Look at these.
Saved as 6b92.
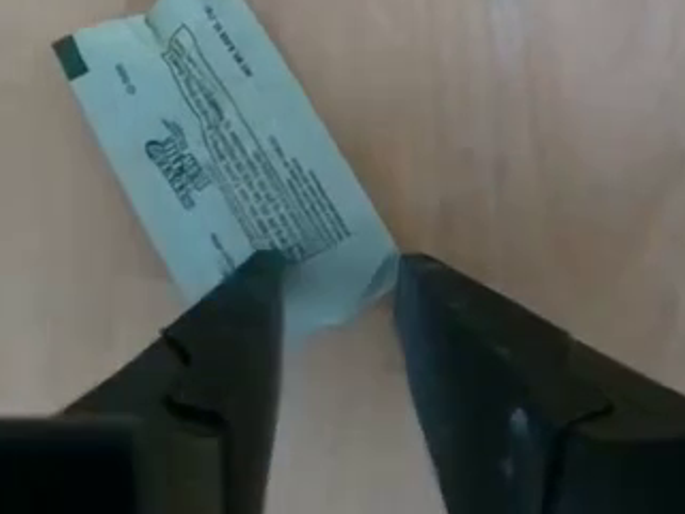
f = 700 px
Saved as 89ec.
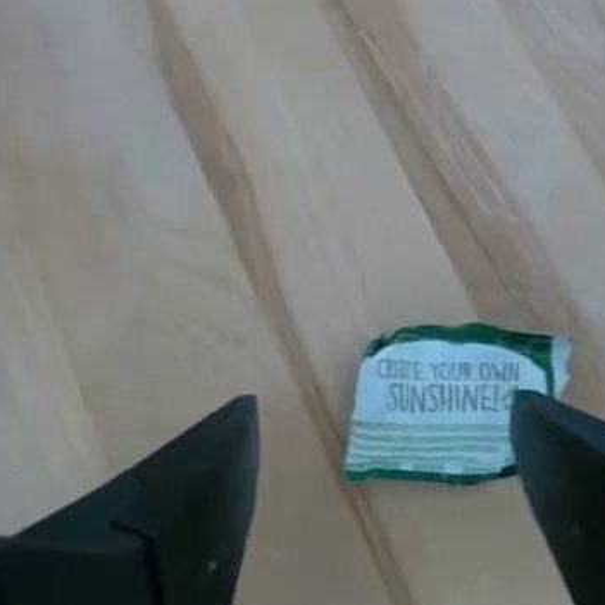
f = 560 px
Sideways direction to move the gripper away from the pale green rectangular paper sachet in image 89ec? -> Left.
